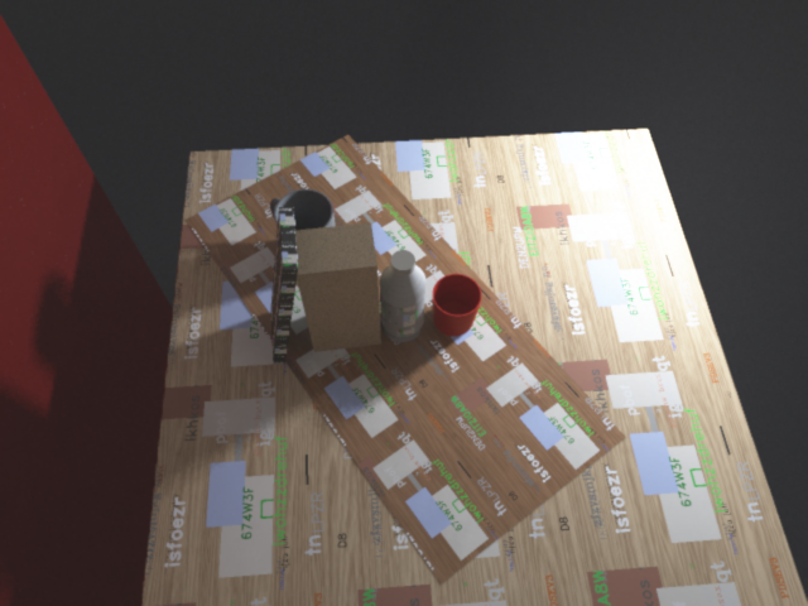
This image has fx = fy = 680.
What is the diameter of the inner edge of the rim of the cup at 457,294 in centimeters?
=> 6.4 centimeters
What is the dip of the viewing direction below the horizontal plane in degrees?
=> 60 deg
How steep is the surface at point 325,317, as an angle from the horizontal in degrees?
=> 90 deg
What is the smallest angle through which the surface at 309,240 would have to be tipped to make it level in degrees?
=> 0 deg
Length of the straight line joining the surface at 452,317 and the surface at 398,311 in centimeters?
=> 7.7 centimeters
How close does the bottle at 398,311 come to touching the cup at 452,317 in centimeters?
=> 1.1 centimeters
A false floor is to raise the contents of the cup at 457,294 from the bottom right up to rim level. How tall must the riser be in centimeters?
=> 6.7 centimeters
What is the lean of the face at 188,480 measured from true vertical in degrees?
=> 90 deg
